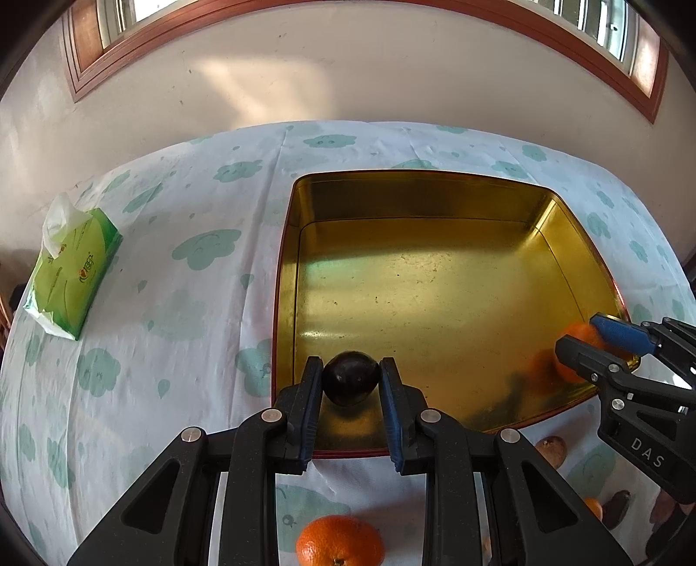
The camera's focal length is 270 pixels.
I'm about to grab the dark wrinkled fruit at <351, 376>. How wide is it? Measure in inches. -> 0.9 in
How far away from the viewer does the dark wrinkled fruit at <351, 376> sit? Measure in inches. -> 4.2 in
